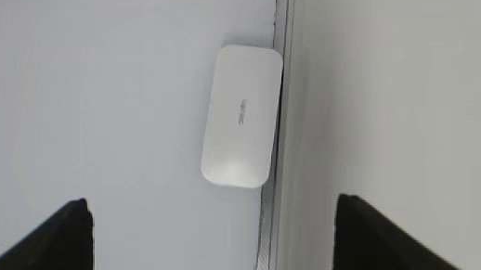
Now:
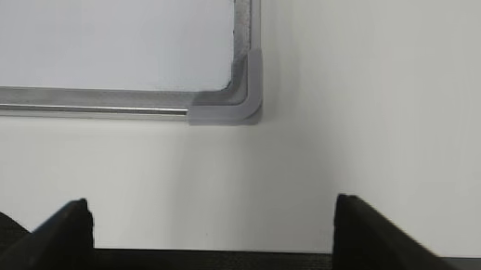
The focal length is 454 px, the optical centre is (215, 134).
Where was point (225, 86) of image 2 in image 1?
out of view
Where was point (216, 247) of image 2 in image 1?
out of view
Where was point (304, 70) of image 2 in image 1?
out of view
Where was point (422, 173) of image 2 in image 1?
out of view
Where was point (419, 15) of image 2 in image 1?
out of view
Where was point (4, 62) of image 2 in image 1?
out of view
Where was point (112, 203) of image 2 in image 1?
out of view
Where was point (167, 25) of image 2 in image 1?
out of view
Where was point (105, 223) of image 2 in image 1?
out of view
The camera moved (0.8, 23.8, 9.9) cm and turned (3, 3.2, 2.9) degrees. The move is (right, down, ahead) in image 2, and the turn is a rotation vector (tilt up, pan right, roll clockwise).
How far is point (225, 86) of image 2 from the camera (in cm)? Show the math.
Same point in image 1: out of view, so can't triangulate
Depth by eye ~ 30.8 cm
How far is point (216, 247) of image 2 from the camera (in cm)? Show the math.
Same point in image 1: out of view, so can't triangulate
Depth by eye ~ 29.0 cm
